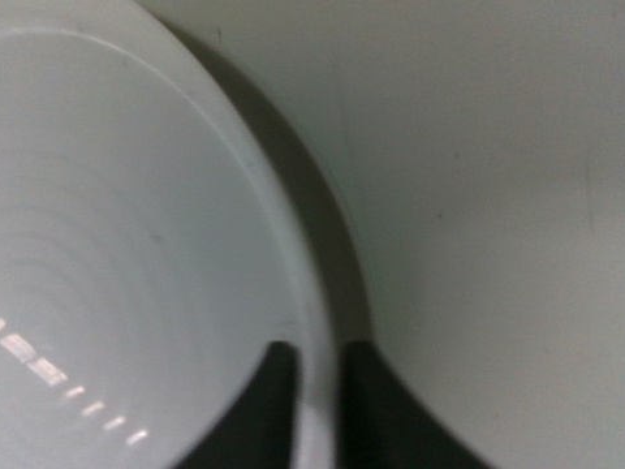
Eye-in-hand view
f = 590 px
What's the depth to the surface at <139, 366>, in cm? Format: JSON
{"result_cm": 15}
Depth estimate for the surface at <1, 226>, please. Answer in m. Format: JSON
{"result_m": 0.15}
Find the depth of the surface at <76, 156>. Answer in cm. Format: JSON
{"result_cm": 14}
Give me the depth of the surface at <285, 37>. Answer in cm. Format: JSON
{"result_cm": 15}
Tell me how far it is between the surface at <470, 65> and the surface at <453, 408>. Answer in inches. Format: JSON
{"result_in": 3}
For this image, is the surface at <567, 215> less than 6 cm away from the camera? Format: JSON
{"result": false}
